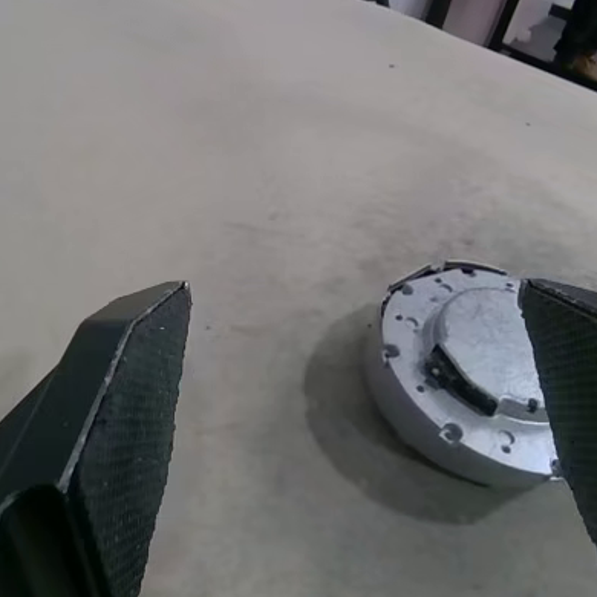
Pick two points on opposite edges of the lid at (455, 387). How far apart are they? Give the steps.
Real span ≈ 8.1 cm
Endpoints: (429, 266), (475, 480)
Span in the image = √((475 − 429)² + (480 − 266)²) = 219 px
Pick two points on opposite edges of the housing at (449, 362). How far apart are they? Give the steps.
Real span ≈ 8.2 cm
Endpoints: (429, 265), (475, 480)
Span in the image = √((475 − 429)² + (480 − 265)²) = 220 px
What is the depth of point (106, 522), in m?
0.066
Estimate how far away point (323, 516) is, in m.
0.182
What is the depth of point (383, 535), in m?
0.181
